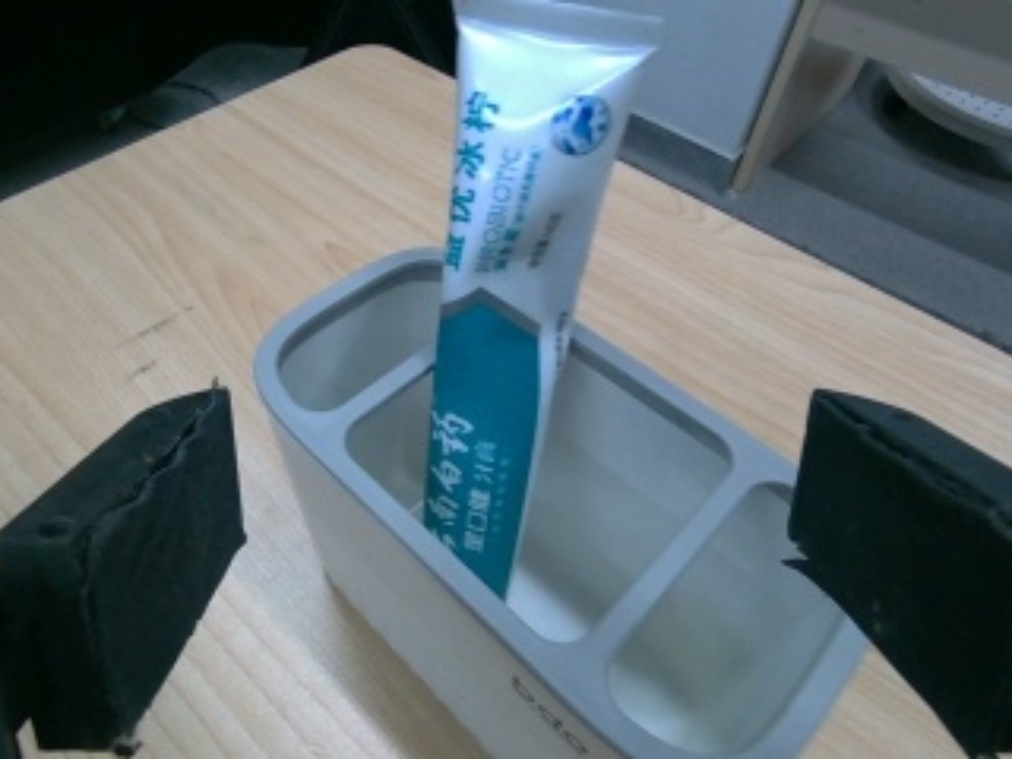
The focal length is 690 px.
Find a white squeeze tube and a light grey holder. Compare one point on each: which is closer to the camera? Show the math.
White squeeze tube: pixel (555, 55), depth: about 13.9 cm
Light grey holder: pixel (662, 646), depth: about 22.4 cm
Compare the depths: 13.9 < 22.4
Closer: white squeeze tube
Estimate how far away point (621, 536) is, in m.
0.216
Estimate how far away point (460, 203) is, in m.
0.153
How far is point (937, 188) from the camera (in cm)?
140.1
